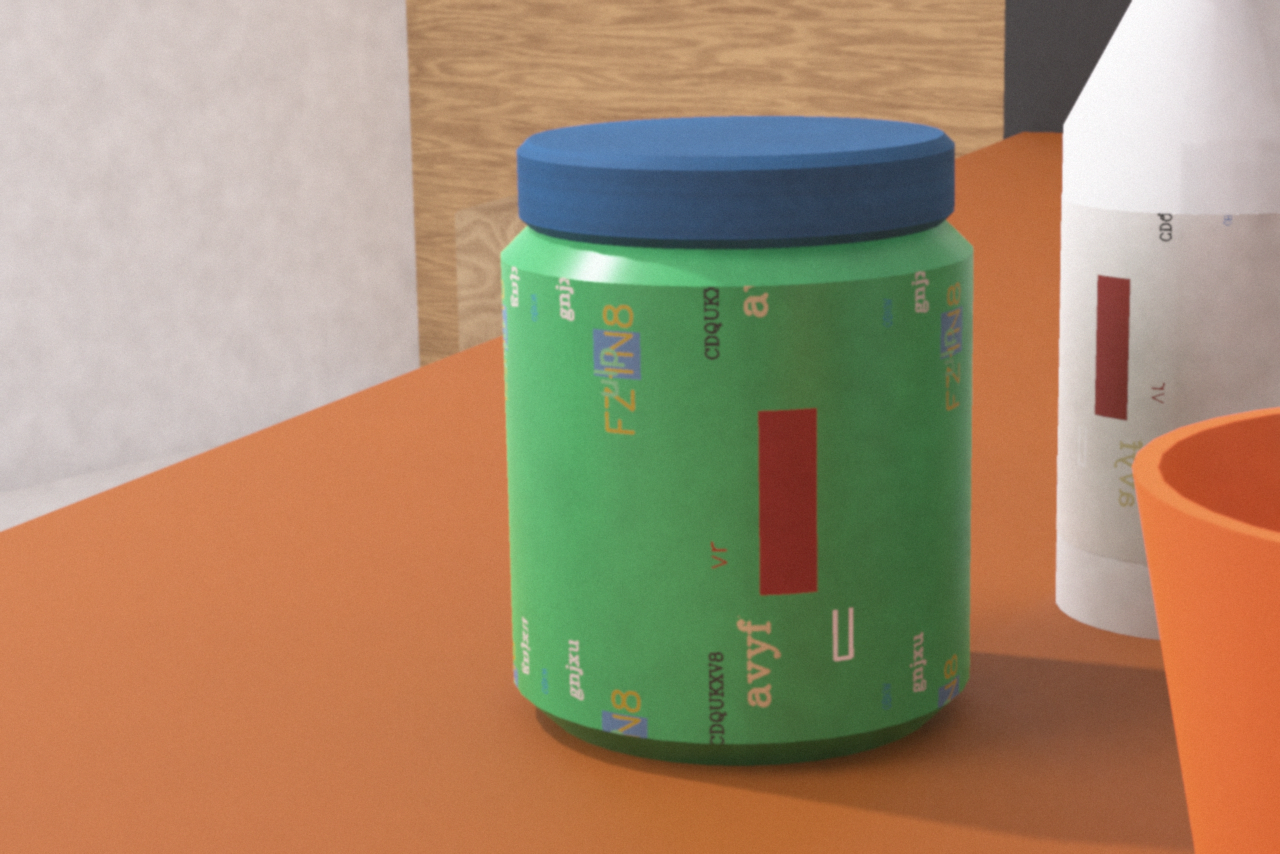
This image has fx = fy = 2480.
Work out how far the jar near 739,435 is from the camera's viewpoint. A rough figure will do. About 0.40 meters.
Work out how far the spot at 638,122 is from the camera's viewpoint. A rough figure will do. About 0.45 meters.
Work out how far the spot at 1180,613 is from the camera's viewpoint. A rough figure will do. About 0.28 meters.
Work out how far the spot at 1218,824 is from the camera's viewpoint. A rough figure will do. About 0.29 meters.
